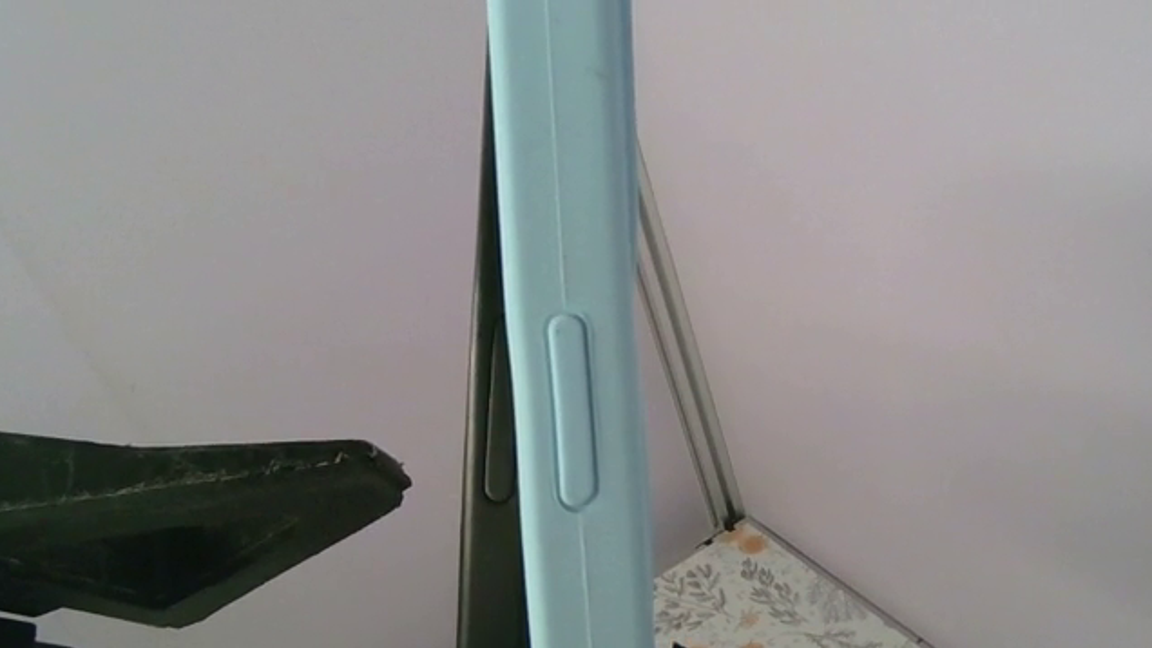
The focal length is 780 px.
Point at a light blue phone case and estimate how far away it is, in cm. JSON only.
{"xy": [562, 37], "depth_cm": 6.9}
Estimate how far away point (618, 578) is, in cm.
7.3
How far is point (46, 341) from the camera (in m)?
0.537
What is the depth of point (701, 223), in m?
0.634
